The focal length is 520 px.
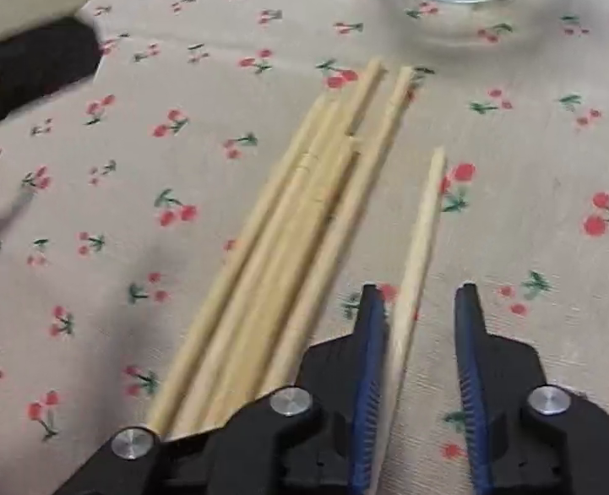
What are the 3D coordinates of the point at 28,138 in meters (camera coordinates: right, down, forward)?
(-0.139, -0.047, 0.227)

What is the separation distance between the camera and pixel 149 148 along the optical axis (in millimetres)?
196

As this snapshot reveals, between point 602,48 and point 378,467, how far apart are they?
16.1 cm

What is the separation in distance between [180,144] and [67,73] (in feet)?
0.25

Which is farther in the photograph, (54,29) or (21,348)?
(21,348)

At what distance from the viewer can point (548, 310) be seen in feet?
0.40

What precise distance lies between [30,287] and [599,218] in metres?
0.20

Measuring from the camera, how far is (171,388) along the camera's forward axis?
14.2cm

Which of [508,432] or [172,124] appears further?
[172,124]

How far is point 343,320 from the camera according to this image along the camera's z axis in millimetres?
139

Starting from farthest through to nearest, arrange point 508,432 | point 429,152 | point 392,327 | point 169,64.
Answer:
point 169,64 → point 429,152 → point 392,327 → point 508,432

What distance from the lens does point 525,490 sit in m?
0.07

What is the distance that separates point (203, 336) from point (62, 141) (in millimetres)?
127

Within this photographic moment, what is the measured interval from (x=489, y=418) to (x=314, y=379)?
32 millimetres

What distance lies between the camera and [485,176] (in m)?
0.15

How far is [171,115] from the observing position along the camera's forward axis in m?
0.20

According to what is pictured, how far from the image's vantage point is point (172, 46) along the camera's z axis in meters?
0.23

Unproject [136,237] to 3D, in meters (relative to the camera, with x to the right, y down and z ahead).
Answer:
(-0.059, -0.002, 0.175)

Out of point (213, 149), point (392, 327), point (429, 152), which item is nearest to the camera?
point (392, 327)

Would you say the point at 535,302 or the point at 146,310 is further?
the point at 146,310

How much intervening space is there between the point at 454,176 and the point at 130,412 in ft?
0.40

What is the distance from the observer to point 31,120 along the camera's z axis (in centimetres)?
23.3

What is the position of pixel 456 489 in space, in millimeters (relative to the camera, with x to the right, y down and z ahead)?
(32, 57, 108)
